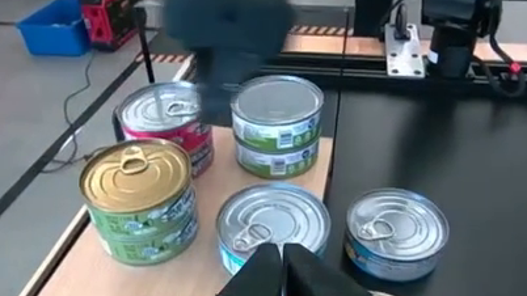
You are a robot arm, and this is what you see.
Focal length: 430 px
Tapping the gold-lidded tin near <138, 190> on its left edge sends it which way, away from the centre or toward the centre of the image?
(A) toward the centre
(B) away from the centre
(A)
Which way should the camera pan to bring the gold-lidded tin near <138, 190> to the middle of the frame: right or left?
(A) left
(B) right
(A)
